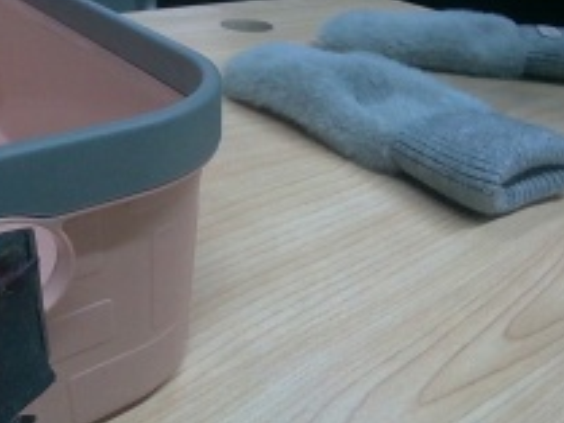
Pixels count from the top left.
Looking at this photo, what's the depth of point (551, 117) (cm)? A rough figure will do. 41 cm or so.
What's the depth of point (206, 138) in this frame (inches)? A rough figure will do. 5 in.
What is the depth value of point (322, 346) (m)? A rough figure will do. 0.19 m, roughly.
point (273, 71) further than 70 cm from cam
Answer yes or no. No.
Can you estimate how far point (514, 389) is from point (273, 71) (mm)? Roughly 233 mm in a straight line.
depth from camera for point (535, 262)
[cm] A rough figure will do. 25 cm, roughly.
